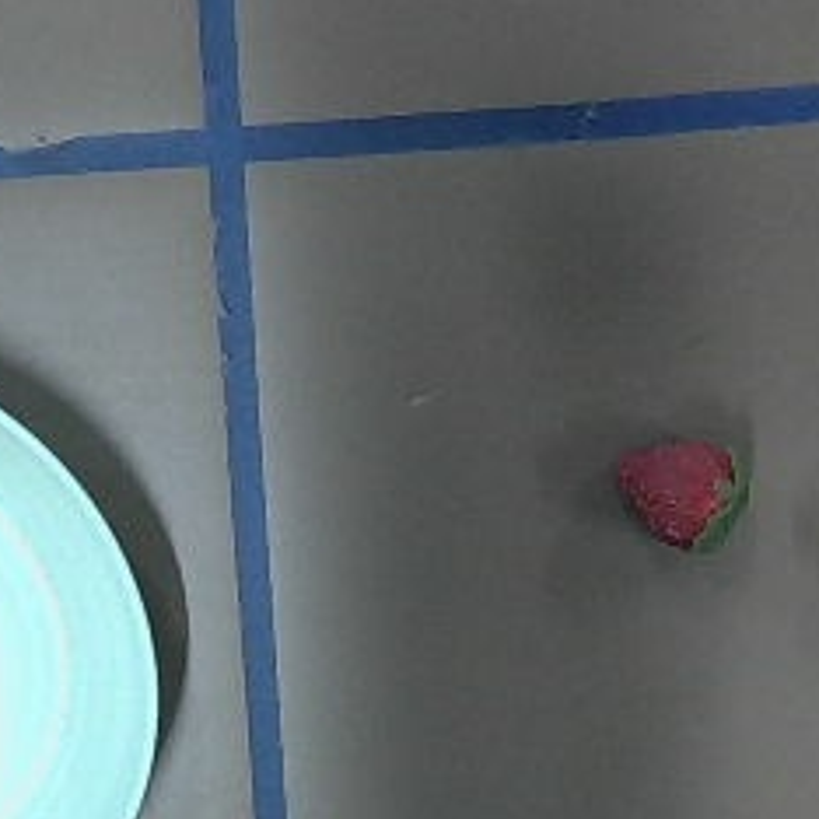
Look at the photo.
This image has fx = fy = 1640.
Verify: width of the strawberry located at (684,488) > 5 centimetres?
No.
